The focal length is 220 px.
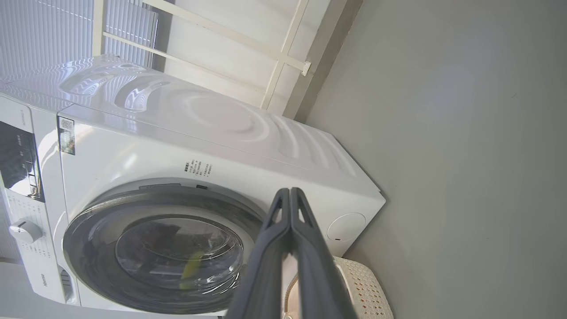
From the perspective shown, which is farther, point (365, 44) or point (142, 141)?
point (365, 44)

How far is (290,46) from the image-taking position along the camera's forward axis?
1031 mm

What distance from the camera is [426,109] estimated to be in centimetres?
50.7

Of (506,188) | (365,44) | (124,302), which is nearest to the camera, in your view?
(506,188)

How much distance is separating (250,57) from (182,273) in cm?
95.9

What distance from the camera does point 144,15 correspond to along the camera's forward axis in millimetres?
952

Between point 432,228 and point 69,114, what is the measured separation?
66.8 cm

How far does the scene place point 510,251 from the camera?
306 millimetres

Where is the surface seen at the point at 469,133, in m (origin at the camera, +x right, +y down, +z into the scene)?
(0.357, -0.047, 0.403)

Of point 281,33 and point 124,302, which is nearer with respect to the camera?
point 124,302

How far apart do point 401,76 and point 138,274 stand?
2.848ft

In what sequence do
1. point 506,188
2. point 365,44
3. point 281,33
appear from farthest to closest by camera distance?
point 281,33
point 365,44
point 506,188

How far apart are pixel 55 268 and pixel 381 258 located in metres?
0.74

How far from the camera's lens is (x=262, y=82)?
1.14m

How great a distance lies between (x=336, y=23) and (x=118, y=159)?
37.54 inches

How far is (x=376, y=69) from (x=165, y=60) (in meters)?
0.97

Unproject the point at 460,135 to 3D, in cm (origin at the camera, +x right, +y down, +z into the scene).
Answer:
(35.2, -4.3, 41.9)

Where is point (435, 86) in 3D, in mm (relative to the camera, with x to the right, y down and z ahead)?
(359, -166, 499)

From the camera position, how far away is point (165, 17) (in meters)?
0.97

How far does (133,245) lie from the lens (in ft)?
1.63

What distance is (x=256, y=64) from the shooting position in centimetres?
109.7

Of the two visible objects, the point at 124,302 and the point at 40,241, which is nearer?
the point at 40,241

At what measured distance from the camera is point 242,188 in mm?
421
